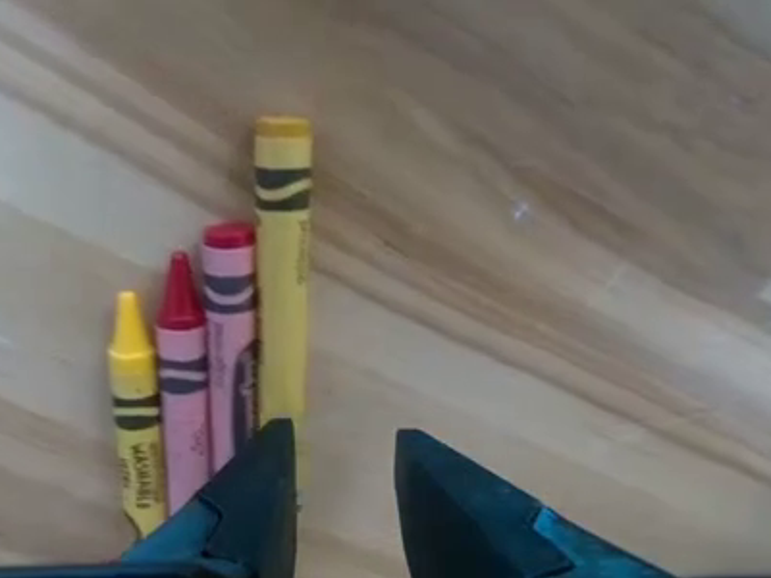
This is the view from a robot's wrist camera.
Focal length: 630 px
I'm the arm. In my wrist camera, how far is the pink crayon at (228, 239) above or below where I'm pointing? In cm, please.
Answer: 3.6 cm up.
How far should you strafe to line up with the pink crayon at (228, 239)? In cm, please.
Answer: 2.2 cm left.
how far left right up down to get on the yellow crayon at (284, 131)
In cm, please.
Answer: 1.3 cm left / 5.3 cm up.
